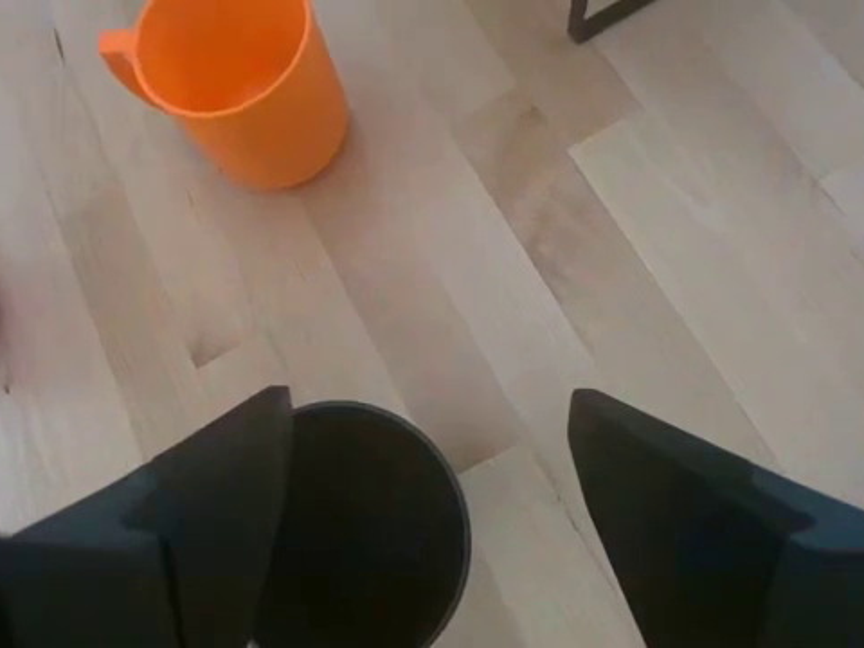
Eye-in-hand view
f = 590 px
Input: After mirroring the image left-to-right, is the handle at pixel column 117, row 42 on the right or left side? Format: JSON
Output: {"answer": "right"}
Input: To keep clear of the handle at pixel column 117, row 42, which way should the gripper head, left or right, from the camera's view? Format: JSON
Output: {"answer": "right"}
Input: If the left half of the photo were blacked out, could you still see the orange mug at pixel column 220, row 60? Format: JSON
Output: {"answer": "no"}
